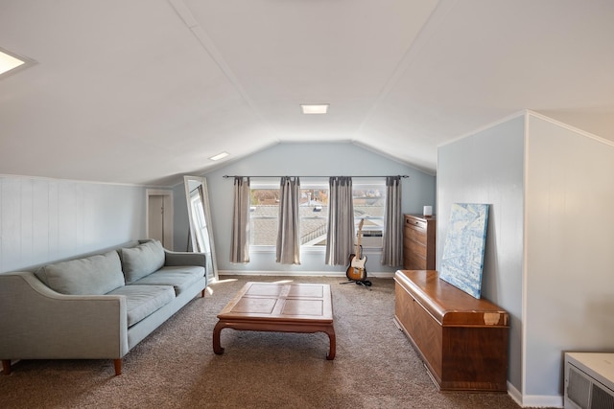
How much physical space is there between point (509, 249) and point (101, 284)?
11.6 feet

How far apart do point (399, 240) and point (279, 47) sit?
13.6 ft

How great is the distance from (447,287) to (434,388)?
845 millimetres

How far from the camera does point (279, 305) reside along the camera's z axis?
10.3 feet

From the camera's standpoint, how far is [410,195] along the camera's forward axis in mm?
5430

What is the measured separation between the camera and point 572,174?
2.11 meters

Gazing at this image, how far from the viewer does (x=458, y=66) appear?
187 cm

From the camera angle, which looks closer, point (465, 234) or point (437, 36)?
point (437, 36)

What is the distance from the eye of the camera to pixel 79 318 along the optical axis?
2.45 meters

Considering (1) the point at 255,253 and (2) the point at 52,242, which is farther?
(1) the point at 255,253

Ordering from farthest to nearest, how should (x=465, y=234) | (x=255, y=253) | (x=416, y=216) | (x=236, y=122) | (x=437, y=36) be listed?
(x=255, y=253)
(x=416, y=216)
(x=236, y=122)
(x=465, y=234)
(x=437, y=36)

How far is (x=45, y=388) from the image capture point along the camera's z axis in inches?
90.1

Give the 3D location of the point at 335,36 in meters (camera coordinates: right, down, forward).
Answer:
(0.16, -0.95, 1.78)

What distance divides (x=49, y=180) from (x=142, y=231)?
1838 mm

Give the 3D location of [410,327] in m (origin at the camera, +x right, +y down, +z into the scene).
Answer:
(0.99, 1.18, 3.01)

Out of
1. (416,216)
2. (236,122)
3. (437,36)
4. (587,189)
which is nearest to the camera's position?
(437,36)

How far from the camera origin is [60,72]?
62.2 inches

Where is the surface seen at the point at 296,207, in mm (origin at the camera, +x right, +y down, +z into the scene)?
(-173, 50, 5406)

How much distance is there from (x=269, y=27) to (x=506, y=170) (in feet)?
6.27

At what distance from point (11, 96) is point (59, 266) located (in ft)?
5.38

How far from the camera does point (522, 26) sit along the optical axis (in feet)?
4.60

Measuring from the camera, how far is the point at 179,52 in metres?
1.80

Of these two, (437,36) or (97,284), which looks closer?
(437,36)
